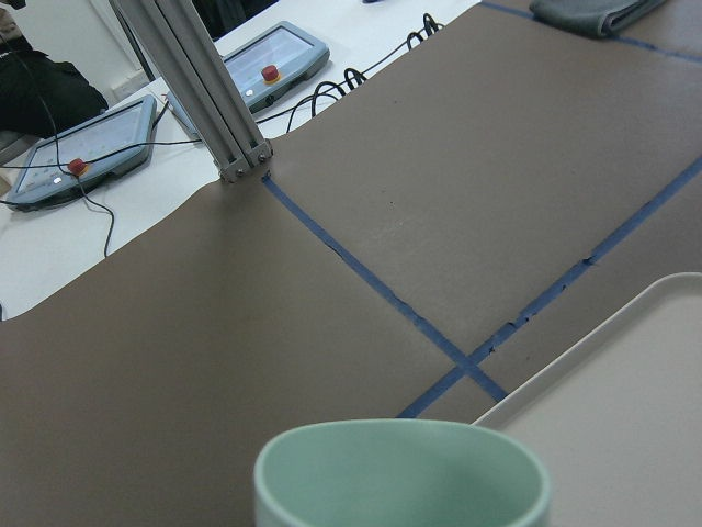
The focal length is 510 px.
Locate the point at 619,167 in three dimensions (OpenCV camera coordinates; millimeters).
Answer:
(238, -88, 453)

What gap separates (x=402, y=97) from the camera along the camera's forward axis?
0.632 metres

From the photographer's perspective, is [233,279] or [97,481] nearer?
[97,481]

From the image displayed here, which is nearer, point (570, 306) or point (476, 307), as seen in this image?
point (570, 306)

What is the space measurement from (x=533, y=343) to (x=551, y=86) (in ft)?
1.061

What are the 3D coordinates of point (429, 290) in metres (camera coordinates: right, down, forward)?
(0.066, 0.020, 0.431)

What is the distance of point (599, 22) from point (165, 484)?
636 millimetres

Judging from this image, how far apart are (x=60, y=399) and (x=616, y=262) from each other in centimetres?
50.5

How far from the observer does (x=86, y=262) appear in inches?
31.54

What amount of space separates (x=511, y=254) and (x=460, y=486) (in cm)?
29.2

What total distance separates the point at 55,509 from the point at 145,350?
0.482 feet

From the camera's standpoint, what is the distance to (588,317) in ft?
1.219

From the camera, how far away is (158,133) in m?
1.004

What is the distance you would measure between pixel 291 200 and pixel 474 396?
0.307 meters

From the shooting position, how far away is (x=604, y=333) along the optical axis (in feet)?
1.155

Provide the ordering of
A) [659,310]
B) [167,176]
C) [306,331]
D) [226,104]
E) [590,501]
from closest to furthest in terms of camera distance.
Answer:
[590,501] < [659,310] < [306,331] < [226,104] < [167,176]

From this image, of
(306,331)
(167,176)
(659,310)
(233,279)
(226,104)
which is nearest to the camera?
(659,310)

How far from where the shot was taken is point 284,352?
43.7 cm

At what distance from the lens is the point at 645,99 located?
0.497 m

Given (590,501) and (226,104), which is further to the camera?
(226,104)

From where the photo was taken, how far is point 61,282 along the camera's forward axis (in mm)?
788

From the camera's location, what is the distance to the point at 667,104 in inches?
18.99

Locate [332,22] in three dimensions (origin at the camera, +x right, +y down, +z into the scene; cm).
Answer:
(-3.9, -51.0, 106.7)
